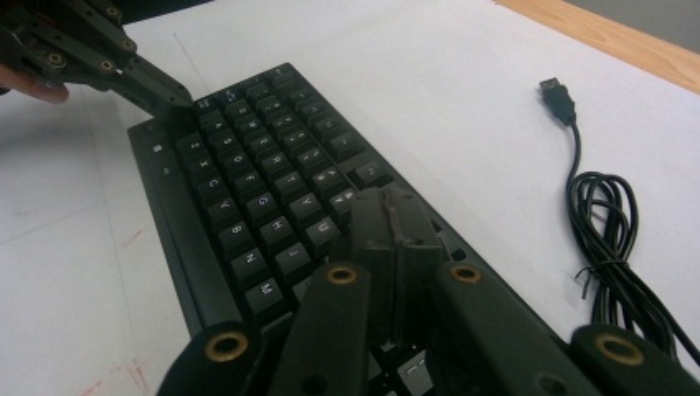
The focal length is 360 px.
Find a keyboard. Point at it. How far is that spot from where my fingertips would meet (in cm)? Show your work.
Where the fingertips would meet: at (377, 218), depth ≈ 11.2 cm
Keyboard: at (253, 179), depth ≈ 20.1 cm
Ahead = object depth − fingertip depth = 20.1 − 11.2 = 8.9 cm
Right of the fingertips ≈ -6.3 cm
Down from the fingertips ≈ -1.7 cm
Total distance = √(ahead² + right² + down²) = √(8.9² + (-6.3)² + (-1.7)²) = 11.0 cm
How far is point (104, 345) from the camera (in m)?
0.168
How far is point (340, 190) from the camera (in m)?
0.194
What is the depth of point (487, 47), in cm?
31.0
